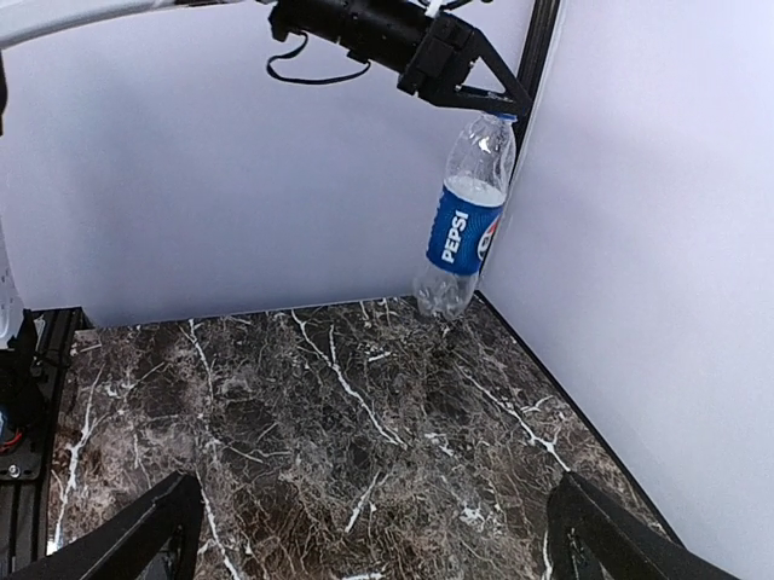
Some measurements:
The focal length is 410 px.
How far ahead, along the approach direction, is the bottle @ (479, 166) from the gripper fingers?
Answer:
305 millimeters.
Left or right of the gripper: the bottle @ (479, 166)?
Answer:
Right.
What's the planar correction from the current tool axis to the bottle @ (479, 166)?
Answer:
92 millimeters right / 36 millimeters up.
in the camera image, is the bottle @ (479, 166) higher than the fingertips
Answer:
Yes.
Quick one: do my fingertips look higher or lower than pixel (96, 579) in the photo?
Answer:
Higher.
